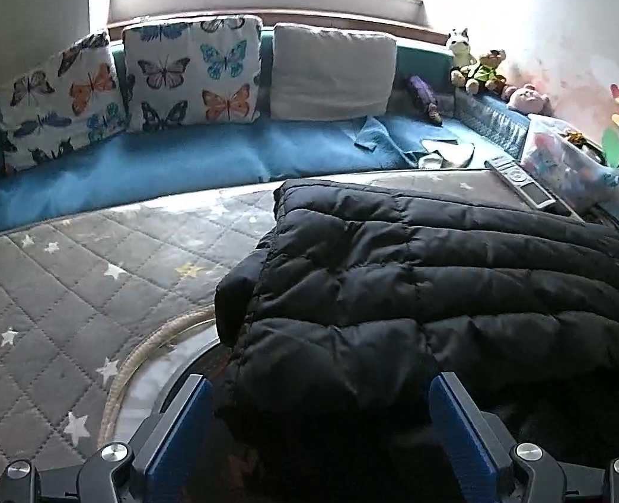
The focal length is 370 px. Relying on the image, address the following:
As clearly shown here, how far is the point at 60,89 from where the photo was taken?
4.107 feet

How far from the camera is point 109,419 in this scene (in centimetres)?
23.3

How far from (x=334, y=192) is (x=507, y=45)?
1895 millimetres

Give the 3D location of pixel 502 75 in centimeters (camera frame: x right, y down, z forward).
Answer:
(100.9, -95.6, 159.9)

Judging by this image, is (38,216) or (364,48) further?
(364,48)

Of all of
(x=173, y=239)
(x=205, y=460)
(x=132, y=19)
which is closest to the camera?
(x=205, y=460)

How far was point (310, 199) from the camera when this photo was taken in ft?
0.939

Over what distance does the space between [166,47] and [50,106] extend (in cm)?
58.4

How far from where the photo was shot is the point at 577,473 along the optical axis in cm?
5.6

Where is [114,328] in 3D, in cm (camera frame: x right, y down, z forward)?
(-18.1, 6.8, 30.1)

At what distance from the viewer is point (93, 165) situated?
1.221 metres

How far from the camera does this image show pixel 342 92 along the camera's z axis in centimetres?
162.0

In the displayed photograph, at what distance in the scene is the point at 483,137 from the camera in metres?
1.601

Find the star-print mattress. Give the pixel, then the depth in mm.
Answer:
[24, 295], 308 mm

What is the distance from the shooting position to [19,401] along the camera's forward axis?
0.738ft

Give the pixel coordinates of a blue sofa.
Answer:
(178, 159)

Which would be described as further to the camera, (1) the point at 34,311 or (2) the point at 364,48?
(2) the point at 364,48

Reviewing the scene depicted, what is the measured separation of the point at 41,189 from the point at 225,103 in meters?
0.862

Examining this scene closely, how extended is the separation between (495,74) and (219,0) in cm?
164.7
